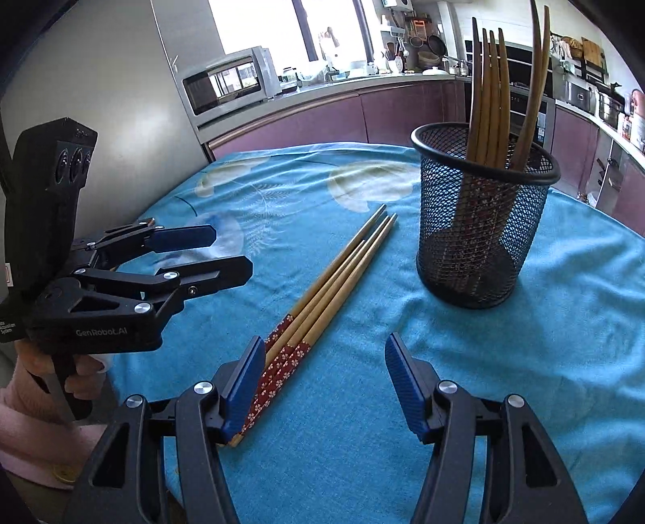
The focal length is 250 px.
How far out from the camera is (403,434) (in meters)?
0.10

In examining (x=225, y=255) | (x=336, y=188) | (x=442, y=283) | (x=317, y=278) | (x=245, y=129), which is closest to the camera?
(x=442, y=283)

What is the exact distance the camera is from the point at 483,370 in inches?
4.42

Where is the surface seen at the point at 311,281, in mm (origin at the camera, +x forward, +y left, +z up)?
(191, 9, -2)

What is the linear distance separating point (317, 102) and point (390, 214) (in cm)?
83.2

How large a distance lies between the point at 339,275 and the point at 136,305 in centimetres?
13.6

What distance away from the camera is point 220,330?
0.580 ft

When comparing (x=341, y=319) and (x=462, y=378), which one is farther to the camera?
(x=341, y=319)

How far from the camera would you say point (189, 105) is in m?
0.62

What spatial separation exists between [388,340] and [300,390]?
60 mm

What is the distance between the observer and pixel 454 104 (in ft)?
5.04

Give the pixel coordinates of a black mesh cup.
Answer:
(484,226)

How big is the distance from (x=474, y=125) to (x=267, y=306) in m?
0.20

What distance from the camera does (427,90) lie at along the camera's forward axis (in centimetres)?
121.6

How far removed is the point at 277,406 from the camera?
129 mm

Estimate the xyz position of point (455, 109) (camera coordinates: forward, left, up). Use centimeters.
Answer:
(156.3, -115.8, 148.9)

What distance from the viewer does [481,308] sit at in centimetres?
13.9

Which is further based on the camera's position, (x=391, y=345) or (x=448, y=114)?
(x=448, y=114)

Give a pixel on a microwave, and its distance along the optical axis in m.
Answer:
(230, 85), 0.668 m
